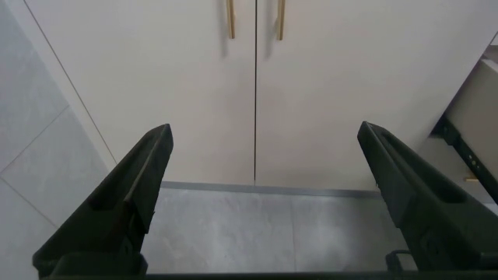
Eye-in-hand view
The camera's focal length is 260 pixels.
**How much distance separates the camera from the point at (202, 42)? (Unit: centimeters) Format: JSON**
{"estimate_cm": 44.9}

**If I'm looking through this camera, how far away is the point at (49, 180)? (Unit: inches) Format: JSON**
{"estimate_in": 20.8}

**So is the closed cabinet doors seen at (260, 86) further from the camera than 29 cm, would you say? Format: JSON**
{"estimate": true}

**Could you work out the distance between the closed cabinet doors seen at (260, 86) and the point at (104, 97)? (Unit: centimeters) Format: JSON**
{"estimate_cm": 34.1}

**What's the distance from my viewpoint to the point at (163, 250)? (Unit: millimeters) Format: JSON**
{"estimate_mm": 706}

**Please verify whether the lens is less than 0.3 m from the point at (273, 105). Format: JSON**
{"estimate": false}

